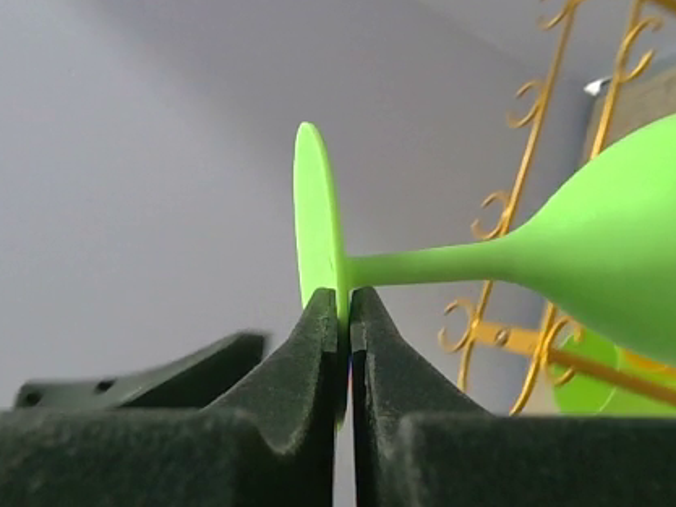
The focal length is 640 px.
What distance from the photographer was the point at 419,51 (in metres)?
0.913

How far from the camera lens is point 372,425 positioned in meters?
0.075

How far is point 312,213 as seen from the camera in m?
0.167

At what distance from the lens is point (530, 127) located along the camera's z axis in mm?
957

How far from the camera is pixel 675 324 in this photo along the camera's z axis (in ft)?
0.463

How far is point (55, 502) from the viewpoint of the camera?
0.033 meters

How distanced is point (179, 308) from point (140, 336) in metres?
0.057

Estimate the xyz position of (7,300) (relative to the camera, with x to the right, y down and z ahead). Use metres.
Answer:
(-0.394, 0.056, 0.763)

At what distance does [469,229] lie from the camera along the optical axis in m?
0.921

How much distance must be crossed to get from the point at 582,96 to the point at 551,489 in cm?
105.7

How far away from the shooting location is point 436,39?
92.1 centimetres

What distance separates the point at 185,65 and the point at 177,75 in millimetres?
17

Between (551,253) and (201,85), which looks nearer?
(551,253)

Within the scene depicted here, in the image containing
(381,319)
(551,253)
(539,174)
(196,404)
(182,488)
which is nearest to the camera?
(182,488)

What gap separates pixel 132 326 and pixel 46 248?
13.9cm

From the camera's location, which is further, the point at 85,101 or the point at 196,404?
the point at 85,101

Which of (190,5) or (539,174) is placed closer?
(190,5)

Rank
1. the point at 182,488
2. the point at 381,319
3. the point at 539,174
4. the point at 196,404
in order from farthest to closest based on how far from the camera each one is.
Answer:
1. the point at 539,174
2. the point at 196,404
3. the point at 381,319
4. the point at 182,488

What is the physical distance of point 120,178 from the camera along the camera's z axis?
0.800 metres

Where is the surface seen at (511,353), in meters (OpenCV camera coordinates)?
(0.251, 0.145, 0.919)

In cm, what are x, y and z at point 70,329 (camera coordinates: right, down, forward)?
(-32.5, 9.2, 78.0)

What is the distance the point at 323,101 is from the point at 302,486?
85.3 cm

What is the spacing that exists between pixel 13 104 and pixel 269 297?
1.288ft
